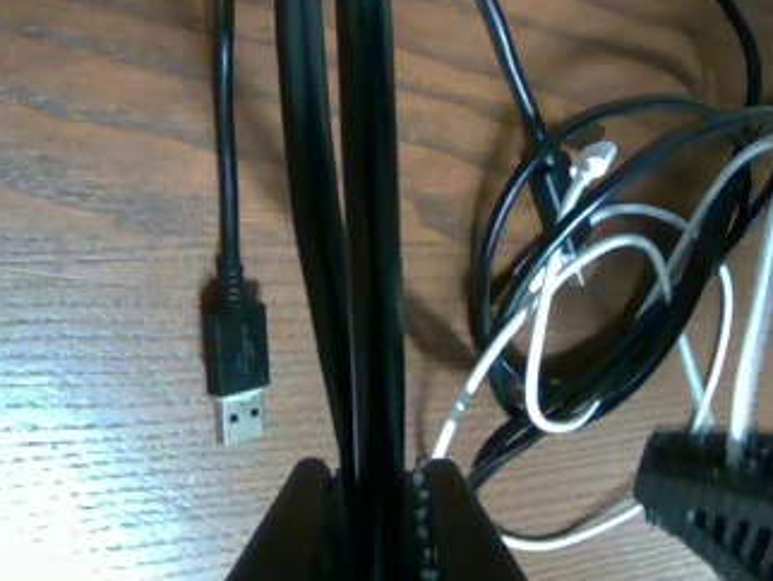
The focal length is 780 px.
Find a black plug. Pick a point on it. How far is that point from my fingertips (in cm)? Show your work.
Where the fingertips would meet: at (372, 505), depth ≈ 9.5 cm
Black plug: at (238, 315), depth ≈ 19.1 cm
Ahead = object depth − fingertip depth = 19.1 − 9.5 = 9.6 cm
Right of the fingertips ≈ -3.3 cm
Down from the fingertips ≈ -1.3 cm
Straight-line distance = √(ahead² + right² + down²) = √(9.6² + (-3.3)² + (-1.3)²) = 10.2 cm
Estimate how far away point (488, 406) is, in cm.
24.1
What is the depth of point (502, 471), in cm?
25.0
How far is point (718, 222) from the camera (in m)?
0.264
